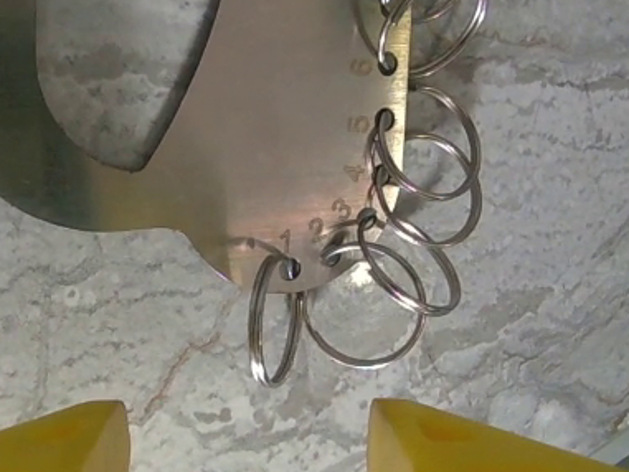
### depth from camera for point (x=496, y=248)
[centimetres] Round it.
15 centimetres.

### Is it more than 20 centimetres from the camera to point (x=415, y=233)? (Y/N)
N.

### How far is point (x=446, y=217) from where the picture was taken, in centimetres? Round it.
14 centimetres.

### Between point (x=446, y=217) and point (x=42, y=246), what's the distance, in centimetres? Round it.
8 centimetres.

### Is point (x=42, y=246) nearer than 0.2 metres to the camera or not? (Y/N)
Y.

